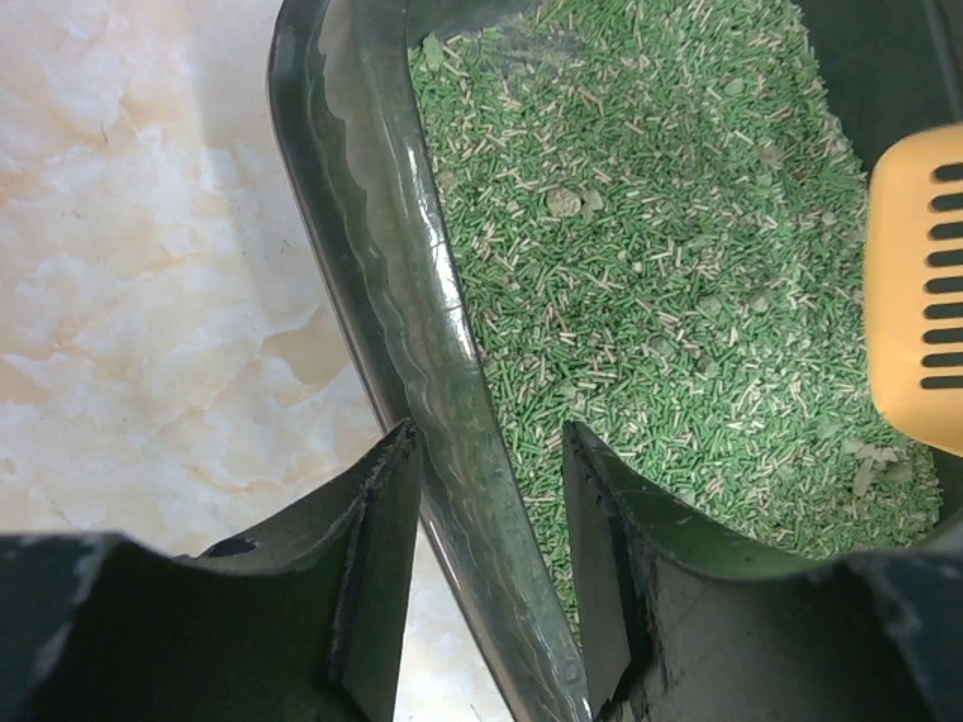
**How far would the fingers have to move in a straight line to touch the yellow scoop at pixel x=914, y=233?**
13.5 centimetres.

